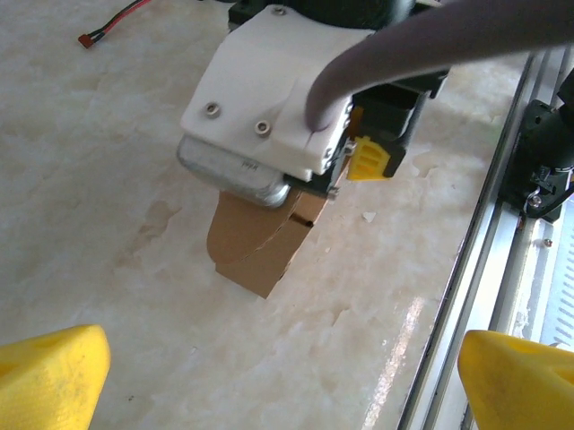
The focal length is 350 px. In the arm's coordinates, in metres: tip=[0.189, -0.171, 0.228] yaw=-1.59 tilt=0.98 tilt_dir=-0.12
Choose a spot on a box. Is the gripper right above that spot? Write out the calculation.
Box: pixel (258, 245)
Spot straight below the gripper: (241, 394)
Gap right in the picture ≈ -0.002 m
Gap up in the picture ≈ 0.064 m
Picture right, in the arm's axes = (cos(yaw), sin(yaw)) = (cos(-1.59), sin(-1.59)) = (-0.019, -1.000)
Picture up, in the arm's axes = (-sin(yaw), cos(yaw)) = (1.000, -0.019)
Move = gap right × picture right + gap up × picture up = -0.002 × (-0.019, -1.000) + 0.064 × (1.000, -0.019) = (0.064, 0.001) m
New position = tip + move = (0.189, -0.171) + (0.064, 0.001) = (0.253, -0.170) m
Distance to move = √(0.064² + 0.001²) = 0.064 m
Lined up (within 0.02 m)? 0.064 ≥ 0.02, so no
